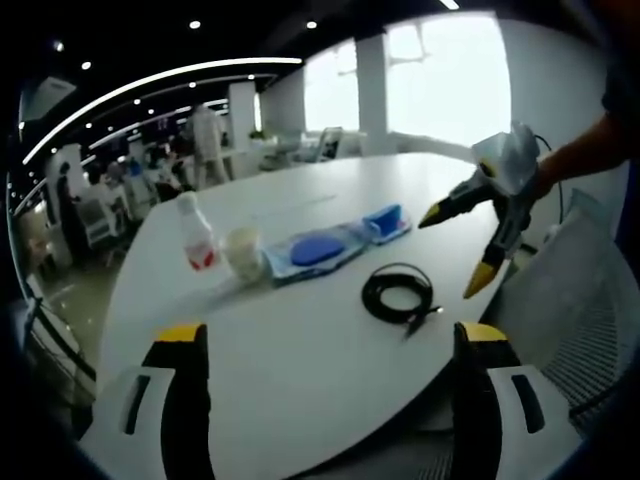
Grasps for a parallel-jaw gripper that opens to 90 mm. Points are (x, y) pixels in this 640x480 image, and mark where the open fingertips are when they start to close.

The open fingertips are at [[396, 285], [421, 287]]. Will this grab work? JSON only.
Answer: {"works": false, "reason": "too_narrow"}

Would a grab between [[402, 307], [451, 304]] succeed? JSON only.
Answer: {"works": false, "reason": "slips"}

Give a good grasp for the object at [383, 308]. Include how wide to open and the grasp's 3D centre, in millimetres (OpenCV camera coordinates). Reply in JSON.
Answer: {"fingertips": [[413, 297], [438, 298]], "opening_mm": 42, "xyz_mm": [152, 95, 296]}

